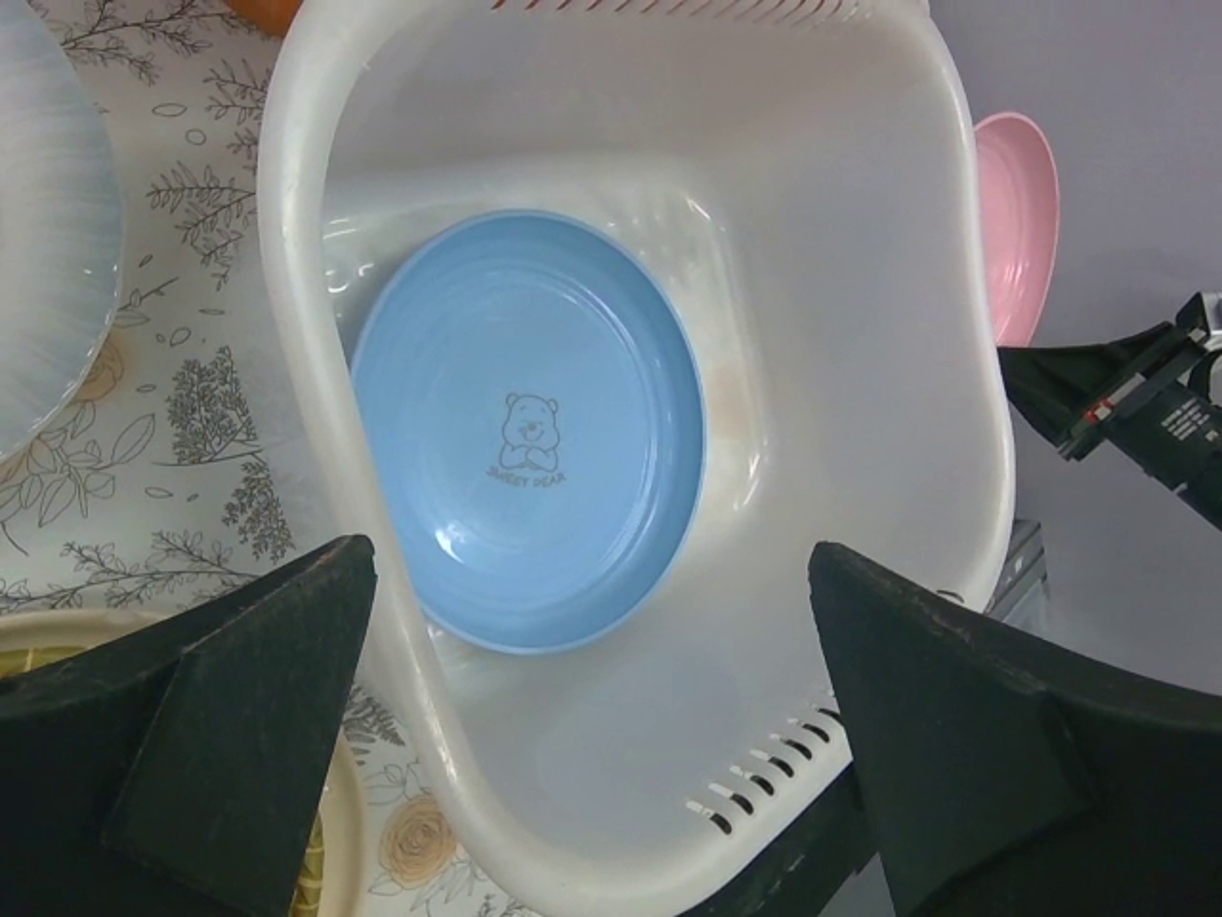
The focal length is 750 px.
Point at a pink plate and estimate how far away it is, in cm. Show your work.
Pixel: (1020, 191)
Opposite edges: (1013, 112), (1030, 341)
Size in the image = √((1030 − 1013)² + (341 − 112)²) = 230 px
True size ≈ 16.4 cm
Depth = focal length × true size ÷ size in the image = 750 × 16.4 ÷ 230 = 53.5 cm
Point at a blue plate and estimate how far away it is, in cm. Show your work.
Pixel: (527, 383)
Opposite edges: (480, 219), (597, 634)
Size in the image = √((597 − 480)² + (634 − 219)²) = 431 px
True size ≈ 19.9 cm
Depth = focal length × true size ÷ size in the image = 750 × 19.9 ÷ 431 = 34.6 cm
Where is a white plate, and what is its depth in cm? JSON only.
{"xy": [62, 199], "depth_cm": 22.6}
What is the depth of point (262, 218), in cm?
15.4
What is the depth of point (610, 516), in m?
0.385
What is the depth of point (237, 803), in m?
0.094
